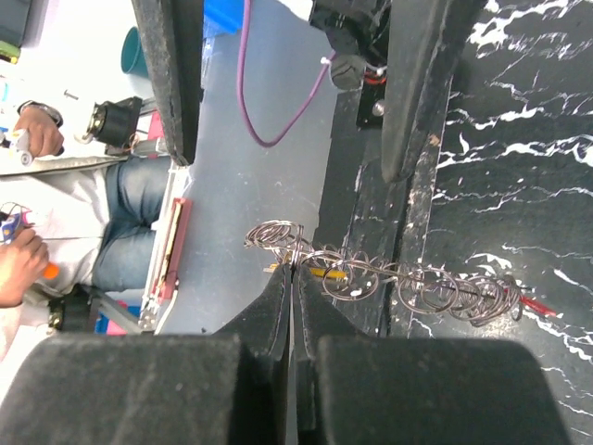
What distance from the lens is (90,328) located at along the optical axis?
937 mm

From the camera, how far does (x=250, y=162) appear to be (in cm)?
61.9

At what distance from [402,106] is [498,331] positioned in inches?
11.80

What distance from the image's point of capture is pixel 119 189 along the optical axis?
0.984 meters

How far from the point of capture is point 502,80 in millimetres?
356

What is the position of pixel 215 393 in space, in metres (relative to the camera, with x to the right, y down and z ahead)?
(-0.007, 0.014, 0.030)

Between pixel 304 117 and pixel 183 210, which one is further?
pixel 183 210

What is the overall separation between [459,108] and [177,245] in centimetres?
54.8

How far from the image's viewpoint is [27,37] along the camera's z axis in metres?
1.747

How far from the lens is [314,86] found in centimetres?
53.6

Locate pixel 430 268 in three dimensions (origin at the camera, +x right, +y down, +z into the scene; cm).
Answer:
(13.7, 4.3, 37.3)

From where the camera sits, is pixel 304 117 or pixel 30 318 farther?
pixel 30 318

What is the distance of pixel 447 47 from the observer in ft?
0.276

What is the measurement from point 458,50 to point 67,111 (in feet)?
3.352

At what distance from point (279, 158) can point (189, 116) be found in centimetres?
47.5

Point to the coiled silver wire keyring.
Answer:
(417, 286)

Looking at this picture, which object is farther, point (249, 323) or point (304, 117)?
point (304, 117)

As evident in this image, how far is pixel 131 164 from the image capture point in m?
0.972
